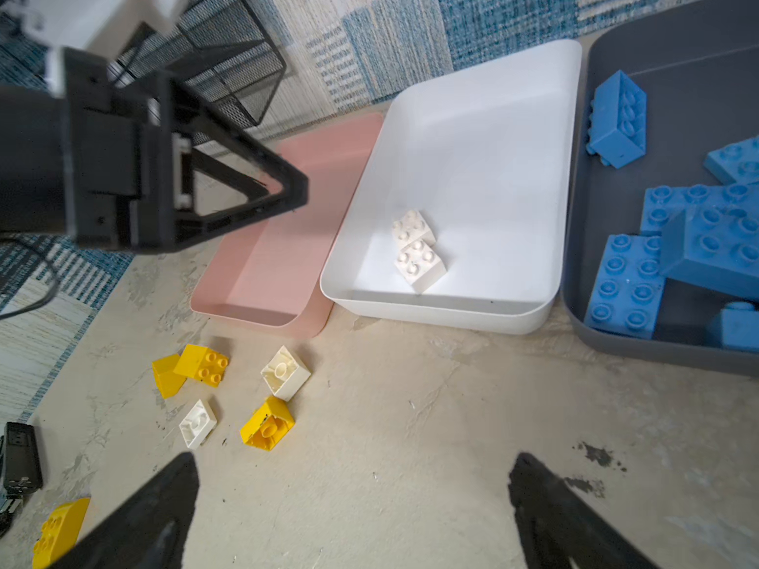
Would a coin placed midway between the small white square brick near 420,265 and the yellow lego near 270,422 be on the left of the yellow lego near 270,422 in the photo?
no
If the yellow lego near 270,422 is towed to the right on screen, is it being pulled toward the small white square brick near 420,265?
yes
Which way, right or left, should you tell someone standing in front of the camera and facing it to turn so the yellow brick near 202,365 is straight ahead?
right
